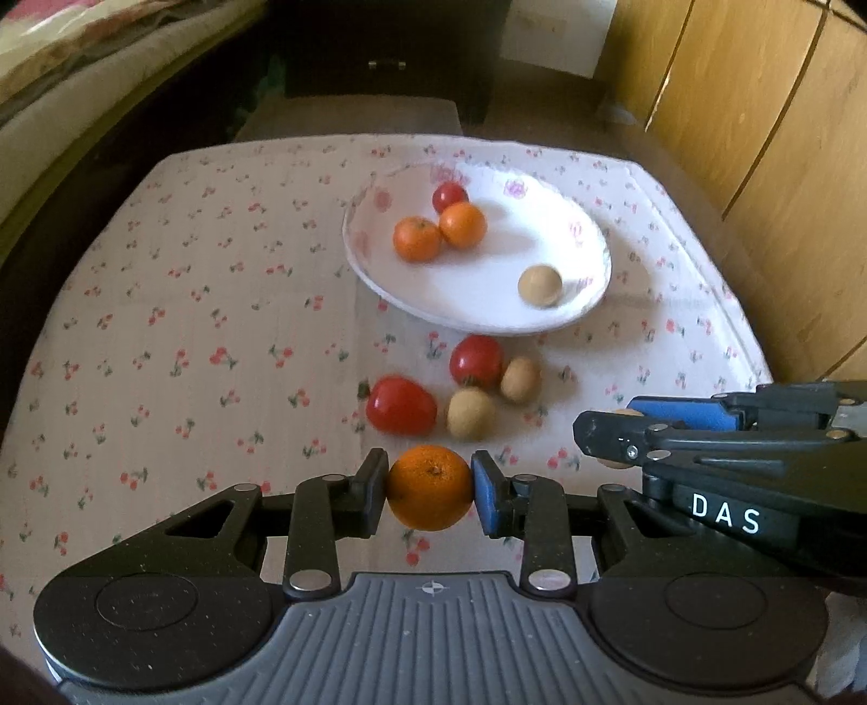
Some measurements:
Query: Find the distance between the white floral plate and the camera. In cm, please. A rough figure will do. Digits only.
Result: 26
Query: Which has the lower depth value, the cherry-print cloth or the orange located at [428, 483]?
Result: orange
Query: Width across the red tomato located at [401, 407], please. In cm, please. A rough figure will do. Digits only.
Result: 3
Query: What depth does the camera see the red tomato located at [401, 407] at? In cm, please. A rough figure will do. Digits only.
Result: 19
